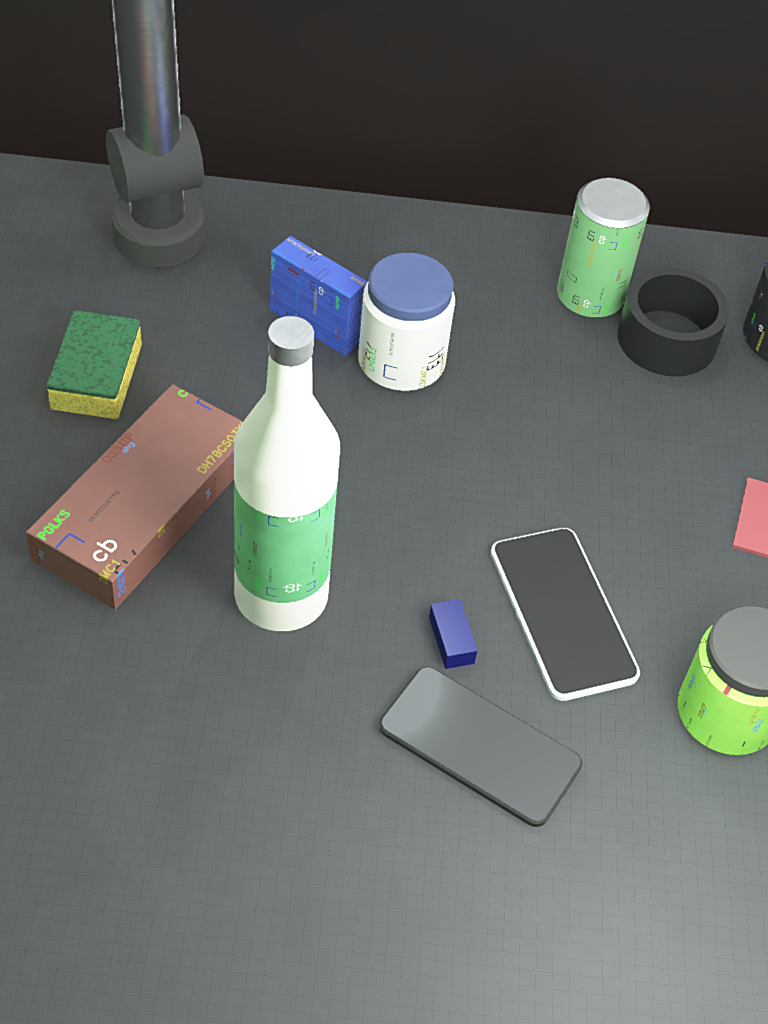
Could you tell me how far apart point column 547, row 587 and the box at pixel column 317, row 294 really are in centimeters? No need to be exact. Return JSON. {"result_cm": 34}
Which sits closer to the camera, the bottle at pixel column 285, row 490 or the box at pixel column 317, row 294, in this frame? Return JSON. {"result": "bottle"}
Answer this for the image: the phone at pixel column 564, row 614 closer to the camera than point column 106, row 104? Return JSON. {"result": true}
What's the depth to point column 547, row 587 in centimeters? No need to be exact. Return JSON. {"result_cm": 128}
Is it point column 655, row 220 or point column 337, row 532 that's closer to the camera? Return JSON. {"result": "point column 337, row 532"}
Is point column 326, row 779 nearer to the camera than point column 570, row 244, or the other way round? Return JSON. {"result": "point column 326, row 779"}
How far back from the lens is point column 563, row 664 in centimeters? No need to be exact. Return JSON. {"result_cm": 123}
